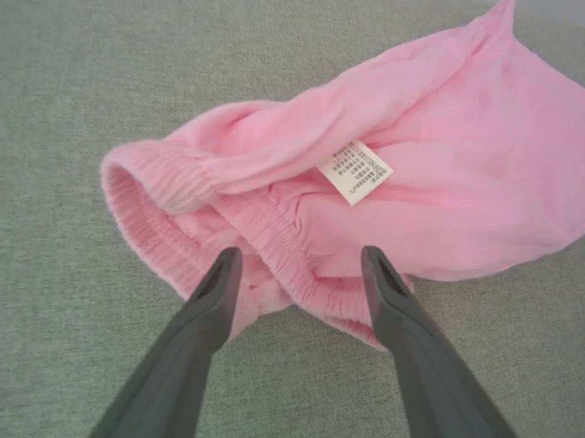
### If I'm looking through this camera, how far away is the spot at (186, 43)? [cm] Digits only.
18.5

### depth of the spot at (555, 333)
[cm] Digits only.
16.9

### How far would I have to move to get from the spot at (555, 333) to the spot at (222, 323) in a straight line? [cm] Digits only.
19.8

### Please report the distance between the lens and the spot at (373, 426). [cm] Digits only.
13.9

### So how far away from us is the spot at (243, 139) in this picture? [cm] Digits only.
12.3

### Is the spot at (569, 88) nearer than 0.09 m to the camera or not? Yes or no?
No

